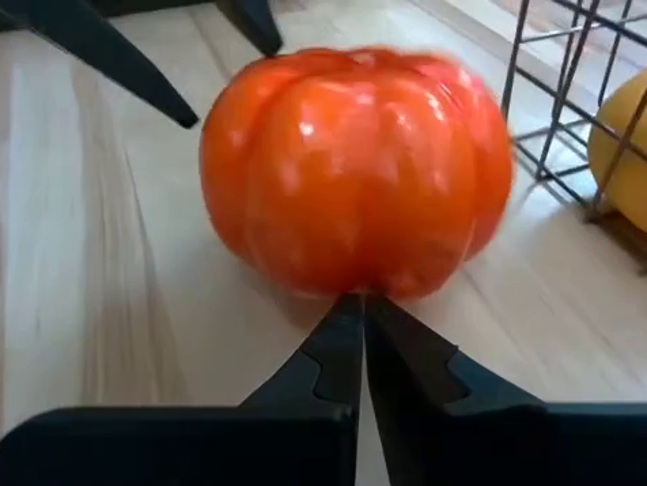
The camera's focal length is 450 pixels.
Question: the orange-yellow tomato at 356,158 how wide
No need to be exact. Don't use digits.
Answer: seventy-six millimetres

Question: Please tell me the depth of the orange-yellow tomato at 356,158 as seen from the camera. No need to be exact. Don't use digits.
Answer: ninety-two millimetres

